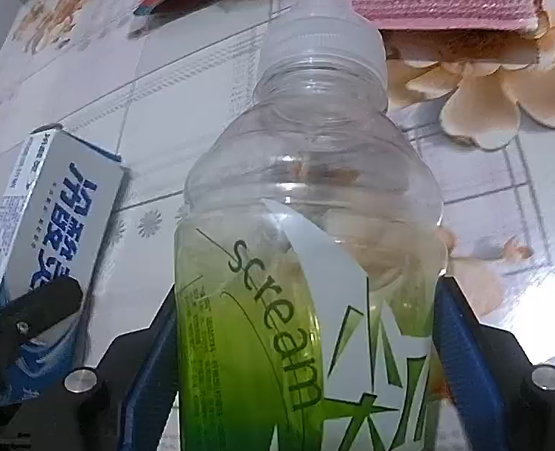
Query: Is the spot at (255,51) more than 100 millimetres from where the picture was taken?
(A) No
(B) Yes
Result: (B) Yes
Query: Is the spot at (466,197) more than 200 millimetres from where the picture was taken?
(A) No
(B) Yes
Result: (A) No
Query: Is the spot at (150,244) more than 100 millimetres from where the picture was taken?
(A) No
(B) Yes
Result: (B) Yes
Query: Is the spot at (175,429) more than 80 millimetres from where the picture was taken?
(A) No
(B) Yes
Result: (B) Yes
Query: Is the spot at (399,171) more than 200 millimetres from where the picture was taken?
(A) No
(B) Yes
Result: (A) No
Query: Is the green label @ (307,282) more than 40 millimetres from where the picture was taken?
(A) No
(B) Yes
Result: (B) Yes
